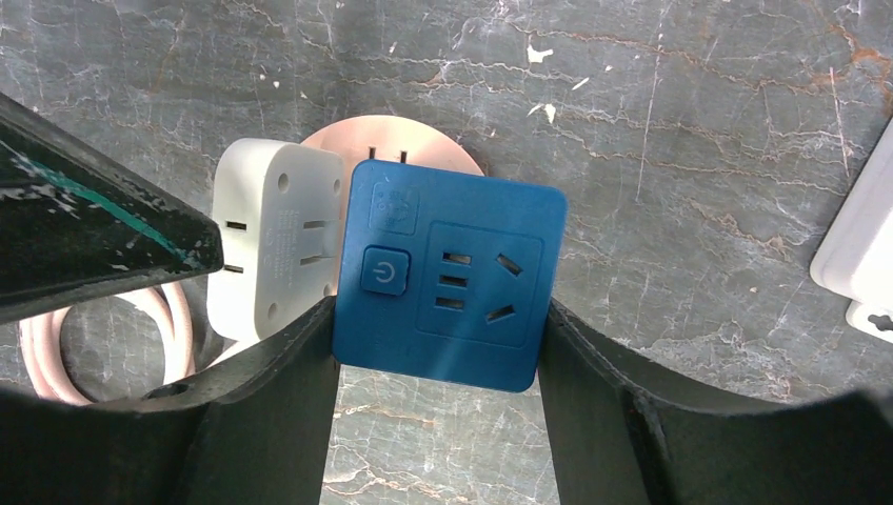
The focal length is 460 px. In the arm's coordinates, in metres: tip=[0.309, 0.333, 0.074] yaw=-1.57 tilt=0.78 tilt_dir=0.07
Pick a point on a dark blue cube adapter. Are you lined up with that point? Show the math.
Dark blue cube adapter: at (454, 234)
Going straight down, the gripper lands at: (439, 305)
Gap right in the image ≈ 0.006 m
Gap up in the image ≈ 0.025 m
Image right, in the arm's axes = (cos(yaw), sin(yaw)) = (cos(-1.57), sin(-1.57)) = (0.001, -1.000)
Image up, in the arm's axes = (-sin(yaw), cos(yaw)) = (1.000, 0.001)
Move = gap right × image right + gap up × image up = 0.006 × (0.001, -1.000) + 0.025 × (1.000, 0.001) = (0.025, -0.006) m
Target = tip + move = (0.309, 0.333) + (0.025, -0.006) = (0.334, 0.327) m
Length of the move = √(0.025² + (-0.006)²) = 0.026 m
Lined up (within 0.02 m)? 0.026 ≥ 0.02, so no
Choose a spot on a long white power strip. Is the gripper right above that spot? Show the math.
Long white power strip: at (851, 268)
Going straight down, the gripper lands at: (439, 305)
Gap right in the image ≈ 0.160 m
Gap up in the image ≈ 0.008 m
Image right, in the arm's axes = (cos(yaw), sin(yaw)) = (cos(-1.57), sin(-1.57)) = (0.001, -1.000)
Image up, in the arm's axes = (-sin(yaw), cos(yaw)) = (1.000, 0.001)
Move = gap right × image right + gap up × image up = 0.160 × (0.001, -1.000) + 0.008 × (1.000, 0.001) = (0.008, -0.160) m
Target = tip + move = (0.309, 0.333) + (0.008, -0.160) = (0.317, 0.173) m
Length of the move = √(0.008² + (-0.160)²) = 0.160 m
Lined up (within 0.02 m)? 0.160 ≥ 0.02, so no
